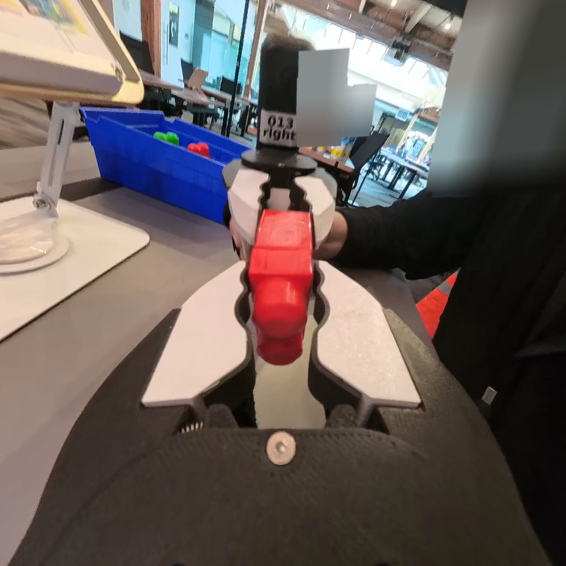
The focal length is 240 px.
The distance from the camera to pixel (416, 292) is 2.119 m.
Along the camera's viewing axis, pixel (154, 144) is 0.364 m out.
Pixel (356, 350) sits 0.075 m from the camera.
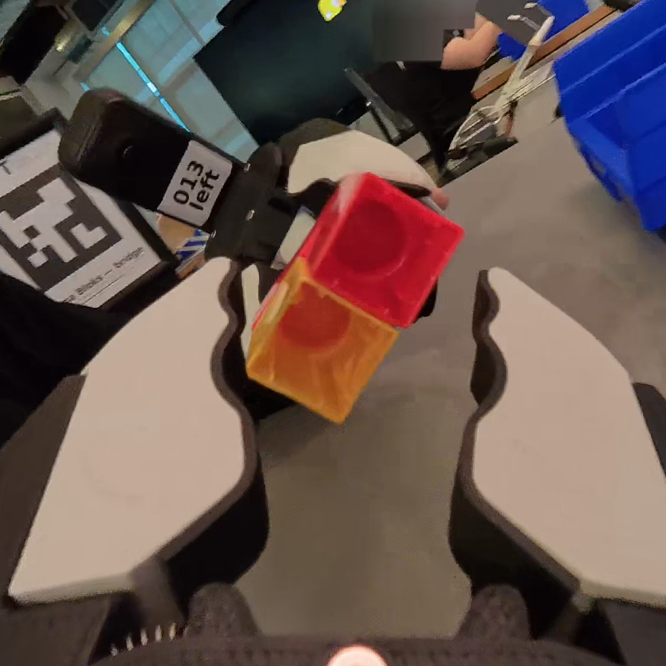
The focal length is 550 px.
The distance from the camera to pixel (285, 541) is 0.322 m.
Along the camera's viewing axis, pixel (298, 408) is 0.465 m out.
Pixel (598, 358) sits 0.095 m from the camera.
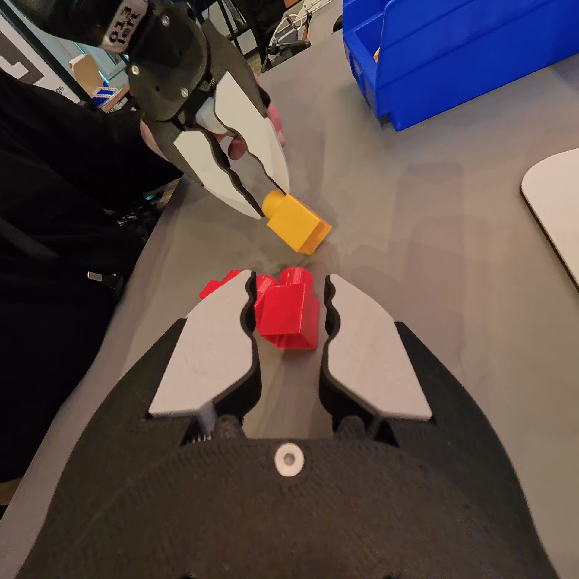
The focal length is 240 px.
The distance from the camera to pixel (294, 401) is 0.162 m.
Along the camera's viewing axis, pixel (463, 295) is 0.152 m out.
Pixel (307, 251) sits 0.210 m from the camera.
